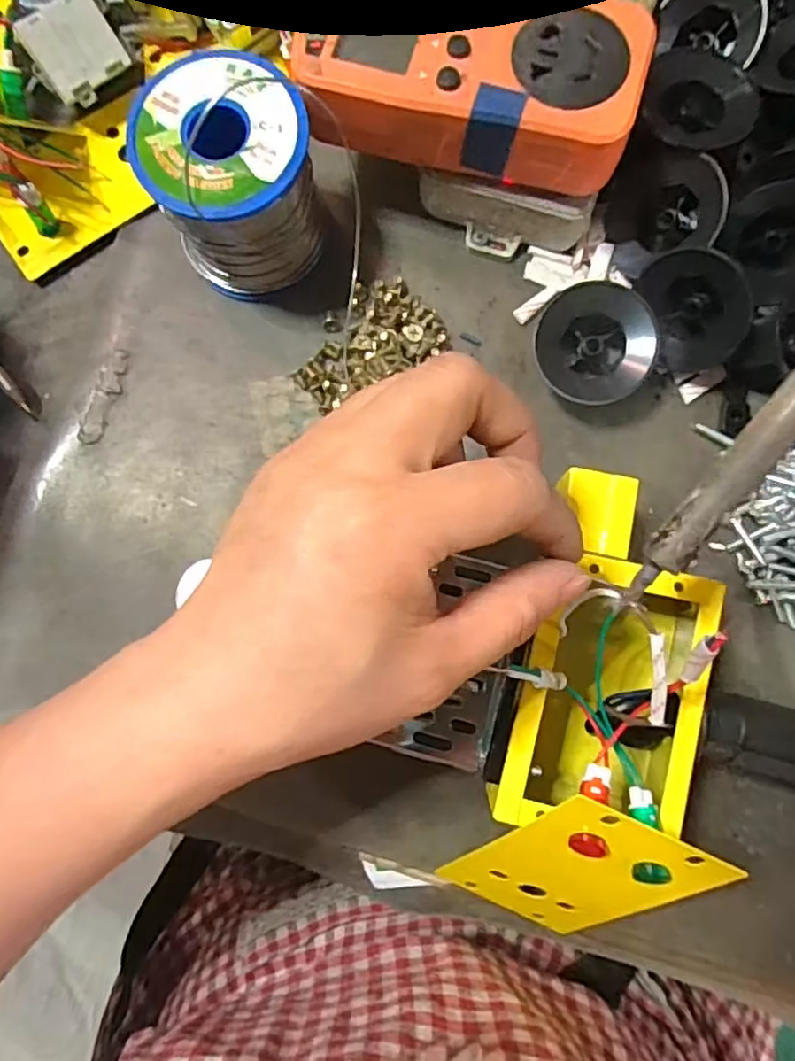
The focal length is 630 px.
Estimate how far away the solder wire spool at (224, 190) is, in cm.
25.6
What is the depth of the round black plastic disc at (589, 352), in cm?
26.7
